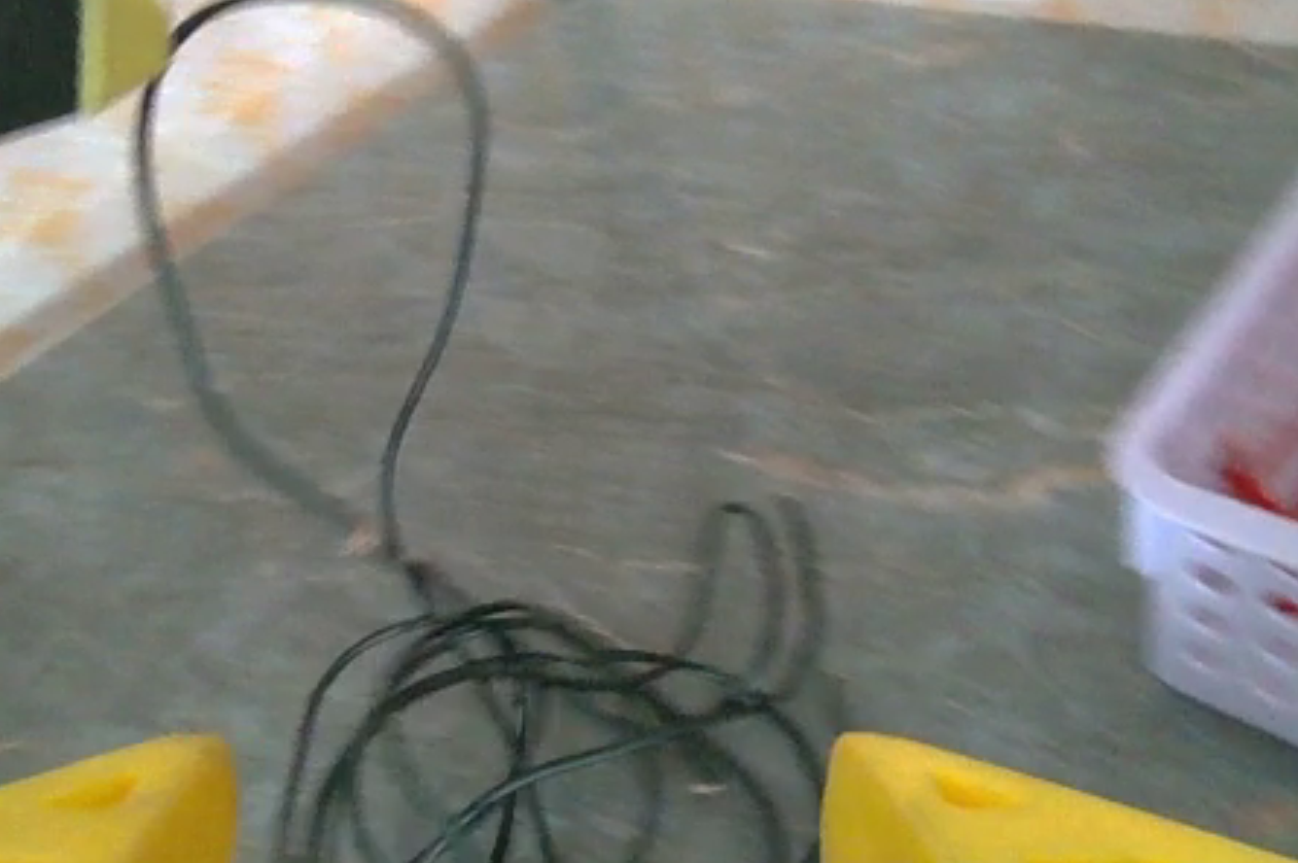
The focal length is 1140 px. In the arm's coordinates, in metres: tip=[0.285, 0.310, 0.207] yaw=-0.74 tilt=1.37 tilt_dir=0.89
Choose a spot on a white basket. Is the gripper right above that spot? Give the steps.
White basket: at (1290, 625)
Where the gripper would land: below the picture
Gap right in the picture ≈ 0.123 m
Gap up in the picture ≈ 0.101 m
Picture right, in the arm's axes = (cos(yaw), sin(yaw)) = (cos(-0.74), sin(-0.74)) = (0.738, -0.674)
Picture up, in the arm's axes = (-sin(yaw), cos(yaw)) = (0.674, 0.738)
Move = gap right * picture right + gap up * picture up = 0.123 * (0.738, -0.674) + 0.101 * (0.674, 0.738) = (0.159, -0.008) m
New position = tip + move = (0.285, 0.310) + (0.159, -0.008) = (0.444, 0.302) m
Distance to move = sqrt(0.159^2 + (-0.008)^2) = 0.159 m
Lined up (within 0.02 m)? 0.159 >= 0.02, so no
